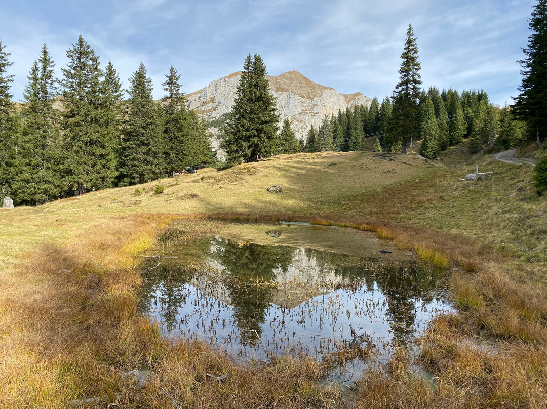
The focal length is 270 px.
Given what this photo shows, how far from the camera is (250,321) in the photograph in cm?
715

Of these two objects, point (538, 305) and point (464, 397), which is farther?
point (538, 305)

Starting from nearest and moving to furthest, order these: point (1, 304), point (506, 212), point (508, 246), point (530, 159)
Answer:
point (1, 304) < point (508, 246) < point (506, 212) < point (530, 159)

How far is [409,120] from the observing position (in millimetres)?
50031

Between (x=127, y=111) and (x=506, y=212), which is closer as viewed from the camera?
(x=506, y=212)

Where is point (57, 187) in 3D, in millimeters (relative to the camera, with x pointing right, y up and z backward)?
(-34810, 2734, -44031)

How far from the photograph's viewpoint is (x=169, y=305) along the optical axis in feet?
26.5

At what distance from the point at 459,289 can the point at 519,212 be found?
13038 millimetres

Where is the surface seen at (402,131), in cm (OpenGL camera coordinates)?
(2366, 1343, -5016)

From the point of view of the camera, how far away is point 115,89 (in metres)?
56.3

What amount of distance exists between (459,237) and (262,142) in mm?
44027

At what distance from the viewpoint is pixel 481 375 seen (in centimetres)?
470

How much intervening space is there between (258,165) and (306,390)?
51.3 m

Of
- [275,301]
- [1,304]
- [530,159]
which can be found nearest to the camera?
[1,304]

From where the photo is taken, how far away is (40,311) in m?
5.96

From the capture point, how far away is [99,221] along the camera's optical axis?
21.6 metres

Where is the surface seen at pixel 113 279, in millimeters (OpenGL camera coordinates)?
(-5344, -2491, -9109)

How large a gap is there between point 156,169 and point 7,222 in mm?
34870

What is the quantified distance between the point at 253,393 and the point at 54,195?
56131 millimetres

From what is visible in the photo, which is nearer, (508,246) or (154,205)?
(508,246)

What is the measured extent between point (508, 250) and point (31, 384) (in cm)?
1687

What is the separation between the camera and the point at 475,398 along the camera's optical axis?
4.06 metres

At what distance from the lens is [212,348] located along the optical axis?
18.4 ft
